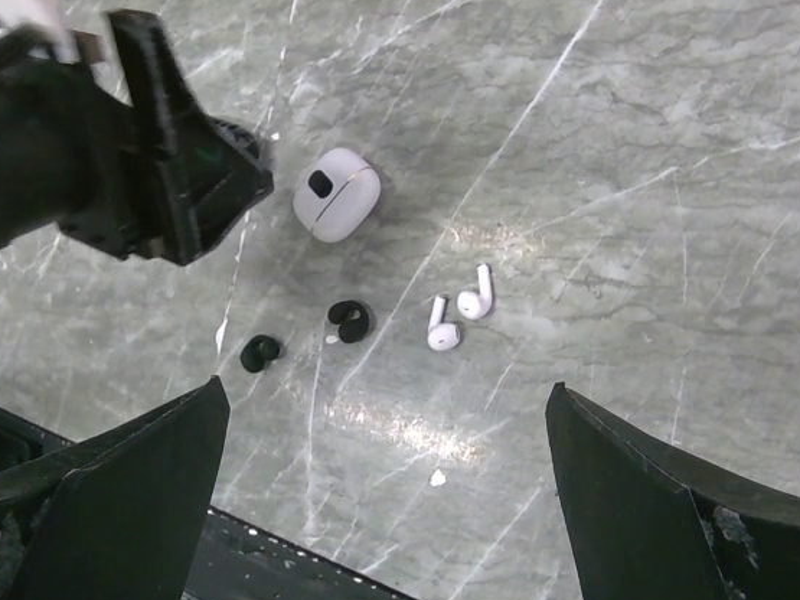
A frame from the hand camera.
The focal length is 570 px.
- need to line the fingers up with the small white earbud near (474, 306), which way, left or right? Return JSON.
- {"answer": "right"}
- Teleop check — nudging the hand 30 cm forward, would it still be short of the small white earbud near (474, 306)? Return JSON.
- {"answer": false}
